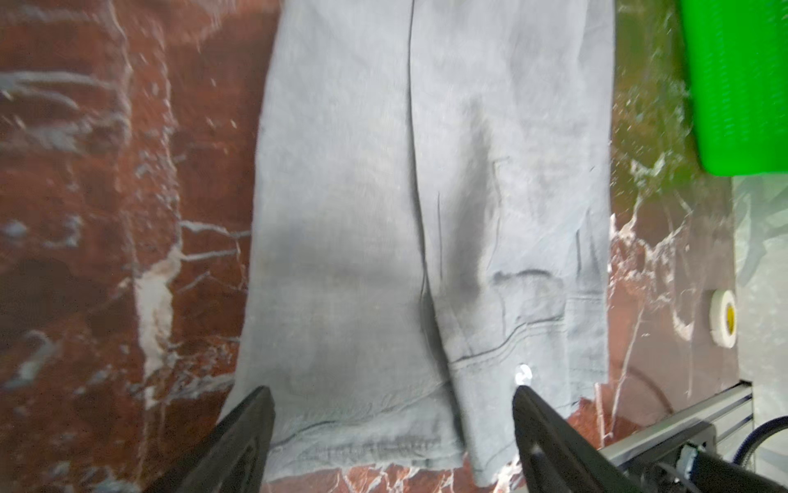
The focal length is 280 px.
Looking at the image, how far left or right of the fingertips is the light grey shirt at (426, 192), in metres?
0.019 m to the right

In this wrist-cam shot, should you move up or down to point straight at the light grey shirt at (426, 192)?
Up

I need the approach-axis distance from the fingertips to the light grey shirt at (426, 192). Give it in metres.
About 0.078 m

